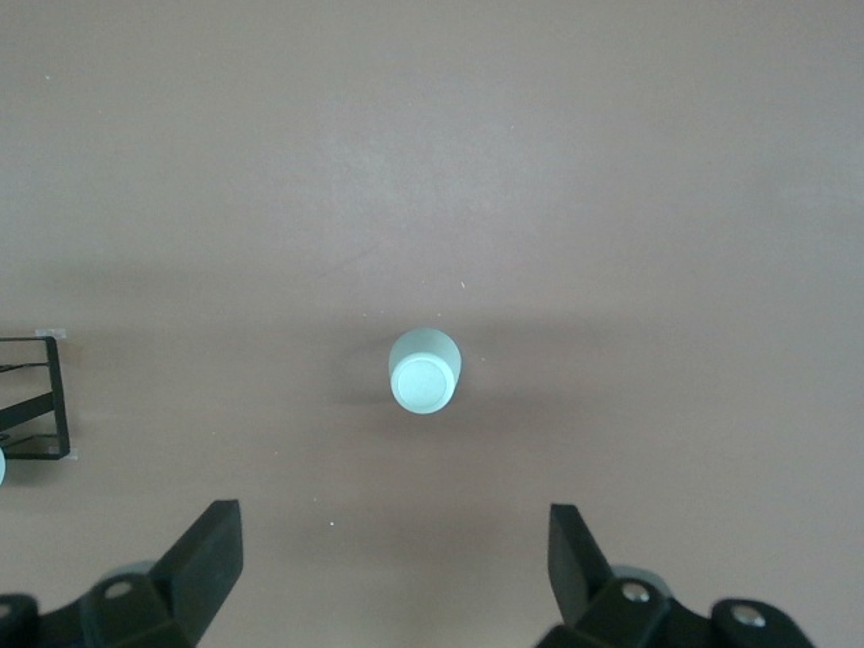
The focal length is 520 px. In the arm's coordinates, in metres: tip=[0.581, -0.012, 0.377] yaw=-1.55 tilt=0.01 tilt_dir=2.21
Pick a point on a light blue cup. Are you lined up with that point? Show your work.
Light blue cup: pixel (424, 357)
Where the gripper would land: (424, 350)
Offset right in the image ≈ 0.000 m
Offset up in the image ≈ -0.004 m
Image right, in the arm's axes = (cos(yaw), sin(yaw)) = (cos(-1.55), sin(-1.55)) = (0.021, -1.000)
Image up, in the arm's axes = (-sin(yaw), cos(yaw)) = (1.000, 0.021)
Move = offset right × image right + offset up × image up = 0.000 × (0.021, -1.000) + (-0.004) × (1.000, 0.021) = (-0.004, 0.000) m
Goal = tip + move = (0.581, -0.012) + (-0.004, 0.000) = (0.577, -0.012) m
Length of the move = √((-0.004)² + 0.000²) = 0.004 m
Lined up (within 0.02 m)? 0.004 < 0.02, so yes
